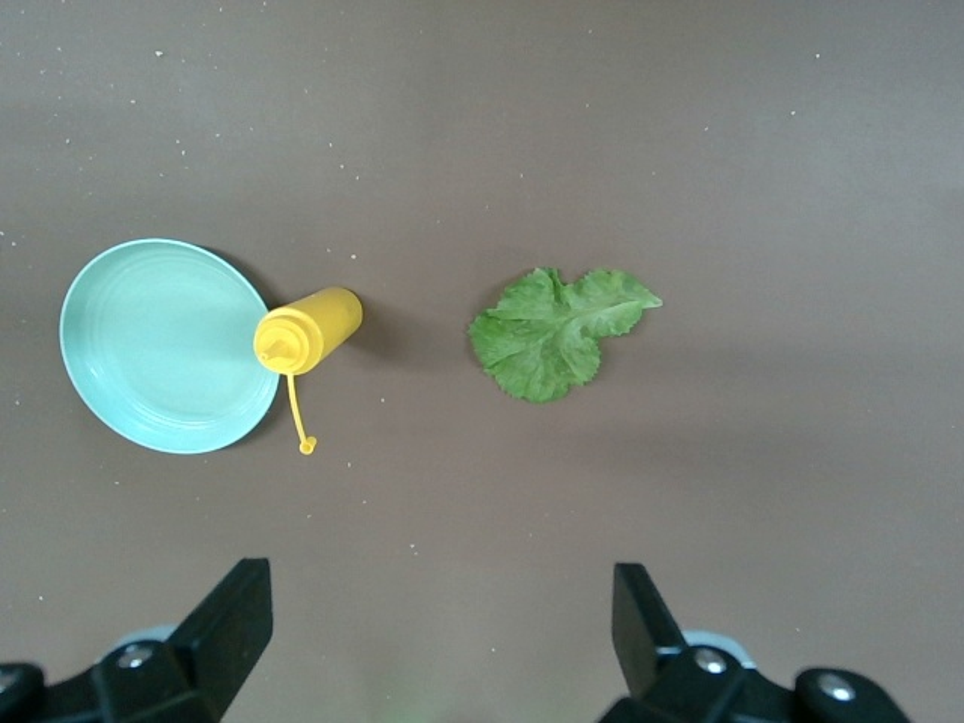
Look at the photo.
(1) Is the claw left of the yellow squeeze bottle? Answer yes or no.
Solution: no
(2) The yellow squeeze bottle stays put; if you carried the lettuce leaf there, would you move it right or left across the image?
Solution: left
